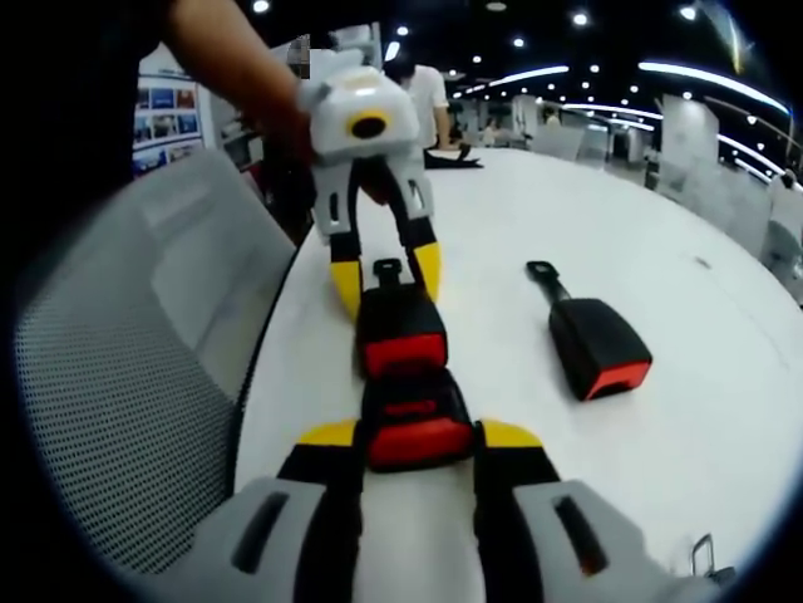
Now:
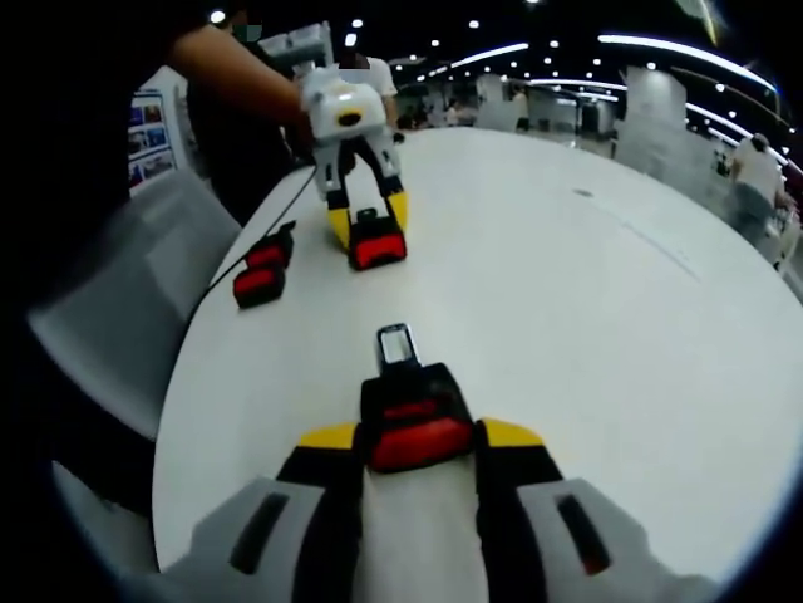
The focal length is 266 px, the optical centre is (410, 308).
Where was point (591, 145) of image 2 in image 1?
[622, 173]
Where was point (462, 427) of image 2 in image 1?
on the gripper
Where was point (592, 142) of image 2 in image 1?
[623, 170]
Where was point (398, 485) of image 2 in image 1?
moved
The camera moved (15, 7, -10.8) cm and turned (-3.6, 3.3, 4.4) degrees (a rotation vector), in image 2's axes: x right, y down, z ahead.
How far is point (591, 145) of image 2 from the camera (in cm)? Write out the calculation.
Match in image 1: (622, 173)
Lens distortion: too large to triangulate
Estimated depth: about 344.5 cm
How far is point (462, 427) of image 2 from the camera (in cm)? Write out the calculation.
Match in image 1: it moves with the camera, so can't triangulate
Estimated depth: about 10.7 cm
